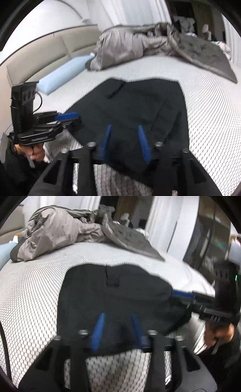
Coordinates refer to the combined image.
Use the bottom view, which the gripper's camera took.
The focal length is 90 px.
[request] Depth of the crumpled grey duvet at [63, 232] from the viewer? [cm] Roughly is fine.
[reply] 39 cm.
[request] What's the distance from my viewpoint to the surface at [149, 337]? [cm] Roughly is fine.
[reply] 8 cm.
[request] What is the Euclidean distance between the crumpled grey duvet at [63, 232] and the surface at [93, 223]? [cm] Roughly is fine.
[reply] 37 cm.
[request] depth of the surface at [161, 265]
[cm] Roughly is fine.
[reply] 56 cm.
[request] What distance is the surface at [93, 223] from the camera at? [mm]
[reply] 639 mm.
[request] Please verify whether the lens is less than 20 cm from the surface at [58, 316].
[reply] Yes.
